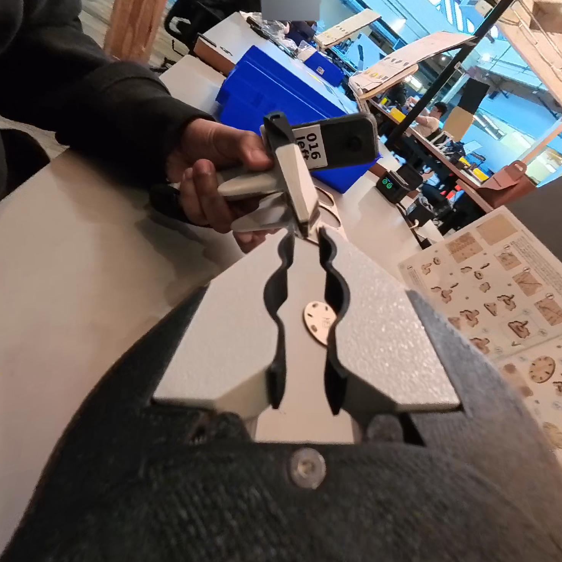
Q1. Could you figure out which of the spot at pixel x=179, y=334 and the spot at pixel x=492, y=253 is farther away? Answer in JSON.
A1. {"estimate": "spot at pixel x=492, y=253"}

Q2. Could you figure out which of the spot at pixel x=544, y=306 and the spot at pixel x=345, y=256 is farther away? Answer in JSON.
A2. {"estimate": "spot at pixel x=544, y=306"}

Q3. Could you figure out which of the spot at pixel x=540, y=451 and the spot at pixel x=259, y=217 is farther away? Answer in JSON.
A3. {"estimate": "spot at pixel x=259, y=217"}

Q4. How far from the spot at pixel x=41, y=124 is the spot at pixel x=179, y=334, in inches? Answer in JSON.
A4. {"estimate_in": 12.4}

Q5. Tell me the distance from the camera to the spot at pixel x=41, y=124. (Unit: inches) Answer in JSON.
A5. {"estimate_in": 11.2}

